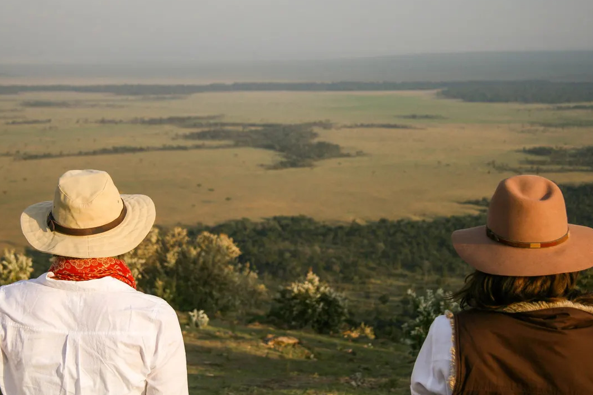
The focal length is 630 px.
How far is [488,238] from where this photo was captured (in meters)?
1.95

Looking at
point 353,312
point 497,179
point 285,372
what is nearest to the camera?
point 285,372

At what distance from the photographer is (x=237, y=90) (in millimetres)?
53715

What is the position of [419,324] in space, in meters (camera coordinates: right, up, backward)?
(1.84, -1.89, -9.49)

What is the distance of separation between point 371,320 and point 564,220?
13.2m

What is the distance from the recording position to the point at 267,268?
76.2ft

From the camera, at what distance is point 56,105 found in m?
45.1

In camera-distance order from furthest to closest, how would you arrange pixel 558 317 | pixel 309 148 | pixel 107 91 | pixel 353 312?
1. pixel 107 91
2. pixel 309 148
3. pixel 353 312
4. pixel 558 317

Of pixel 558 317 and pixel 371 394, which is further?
pixel 371 394

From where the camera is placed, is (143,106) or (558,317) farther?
(143,106)

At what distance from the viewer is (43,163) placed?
3502 centimetres

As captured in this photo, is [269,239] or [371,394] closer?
[371,394]

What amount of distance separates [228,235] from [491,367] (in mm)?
26224

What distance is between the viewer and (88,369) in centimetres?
186

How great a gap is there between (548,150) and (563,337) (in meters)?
39.0

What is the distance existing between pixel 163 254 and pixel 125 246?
13951mm

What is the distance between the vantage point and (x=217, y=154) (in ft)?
129

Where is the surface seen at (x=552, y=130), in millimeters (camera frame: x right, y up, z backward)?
(16928, 4410, -41881)

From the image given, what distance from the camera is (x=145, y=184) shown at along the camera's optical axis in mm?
33199

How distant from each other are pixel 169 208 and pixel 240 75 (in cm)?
2746

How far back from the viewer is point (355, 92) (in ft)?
180

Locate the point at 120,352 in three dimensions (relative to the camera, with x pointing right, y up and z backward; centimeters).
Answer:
(-52, -46, -186)

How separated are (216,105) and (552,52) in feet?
91.9
